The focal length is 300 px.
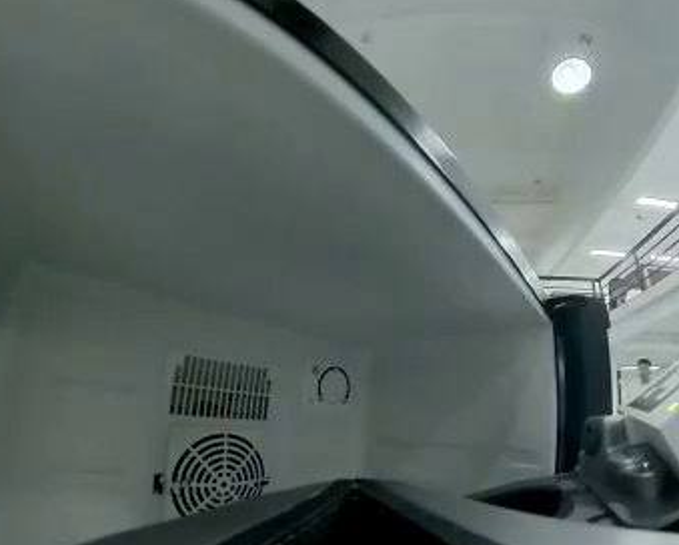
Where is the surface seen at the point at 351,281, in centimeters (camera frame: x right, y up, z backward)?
(0.7, -0.5, -17.5)

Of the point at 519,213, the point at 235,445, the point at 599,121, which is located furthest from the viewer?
the point at 519,213

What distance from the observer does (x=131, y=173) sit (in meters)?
0.096

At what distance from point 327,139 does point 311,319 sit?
180 mm

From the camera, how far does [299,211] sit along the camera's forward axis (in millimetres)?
118

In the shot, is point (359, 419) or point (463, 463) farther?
point (359, 419)

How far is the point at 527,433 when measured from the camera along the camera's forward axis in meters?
0.203

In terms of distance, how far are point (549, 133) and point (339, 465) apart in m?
6.447

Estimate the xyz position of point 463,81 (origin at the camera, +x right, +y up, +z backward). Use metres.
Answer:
(1.927, 3.144, -4.383)

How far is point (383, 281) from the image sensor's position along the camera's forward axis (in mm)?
173

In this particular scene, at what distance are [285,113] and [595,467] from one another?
199 mm

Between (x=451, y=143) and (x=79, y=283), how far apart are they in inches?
247.84

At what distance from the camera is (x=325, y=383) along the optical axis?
0.987 feet

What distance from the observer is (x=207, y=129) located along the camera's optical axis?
0.267ft

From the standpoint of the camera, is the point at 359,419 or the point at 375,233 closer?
the point at 375,233

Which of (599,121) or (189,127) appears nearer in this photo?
(189,127)

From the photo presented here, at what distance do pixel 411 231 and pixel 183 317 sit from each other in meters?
0.189

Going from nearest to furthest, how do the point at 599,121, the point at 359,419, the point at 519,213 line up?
the point at 359,419 < the point at 599,121 < the point at 519,213

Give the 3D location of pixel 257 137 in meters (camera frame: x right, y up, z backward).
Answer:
(-0.024, 0.040, -0.086)

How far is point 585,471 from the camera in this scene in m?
0.106

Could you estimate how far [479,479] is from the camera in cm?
21.2

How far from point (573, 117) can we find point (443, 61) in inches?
95.47

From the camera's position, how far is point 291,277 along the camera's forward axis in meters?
0.175
